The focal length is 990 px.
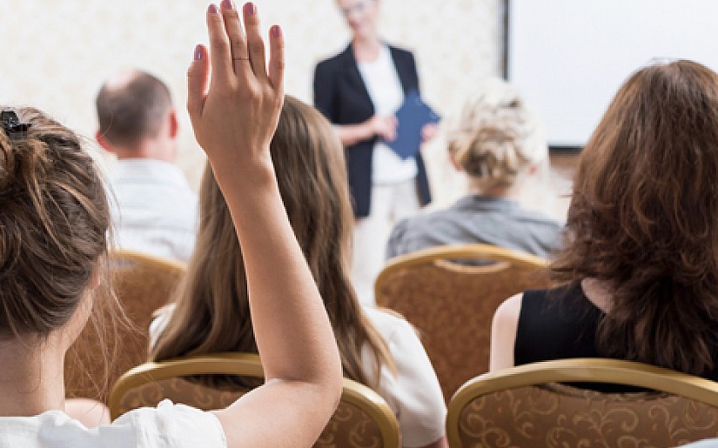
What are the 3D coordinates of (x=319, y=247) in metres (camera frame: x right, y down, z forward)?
(-0.07, 0.04, 1.70)

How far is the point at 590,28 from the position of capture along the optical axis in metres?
5.47

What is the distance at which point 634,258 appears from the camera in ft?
5.29

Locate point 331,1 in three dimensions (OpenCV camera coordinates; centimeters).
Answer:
(-16, -126, 564)

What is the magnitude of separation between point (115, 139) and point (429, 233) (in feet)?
3.38

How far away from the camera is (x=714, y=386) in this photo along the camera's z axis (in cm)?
123

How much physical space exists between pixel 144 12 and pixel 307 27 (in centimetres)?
94

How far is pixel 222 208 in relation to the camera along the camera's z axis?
5.58ft

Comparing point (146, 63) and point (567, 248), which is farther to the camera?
point (146, 63)

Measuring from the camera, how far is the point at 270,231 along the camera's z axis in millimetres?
926

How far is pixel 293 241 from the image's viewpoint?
946 mm

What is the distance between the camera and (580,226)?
1.70 m

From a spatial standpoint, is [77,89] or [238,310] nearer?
[238,310]

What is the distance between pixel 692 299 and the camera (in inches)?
61.3

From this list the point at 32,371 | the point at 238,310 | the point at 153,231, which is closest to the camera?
the point at 32,371

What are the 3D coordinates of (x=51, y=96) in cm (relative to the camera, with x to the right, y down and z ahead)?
(-178, -74, 574)

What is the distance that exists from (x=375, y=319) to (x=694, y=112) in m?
0.62

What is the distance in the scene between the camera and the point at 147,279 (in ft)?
7.83

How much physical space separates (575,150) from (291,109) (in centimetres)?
408

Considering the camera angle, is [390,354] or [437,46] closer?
[390,354]

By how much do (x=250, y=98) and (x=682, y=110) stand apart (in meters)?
0.94

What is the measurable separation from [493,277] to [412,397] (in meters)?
0.75

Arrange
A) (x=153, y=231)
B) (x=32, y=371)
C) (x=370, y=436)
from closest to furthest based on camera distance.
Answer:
(x=32, y=371), (x=370, y=436), (x=153, y=231)
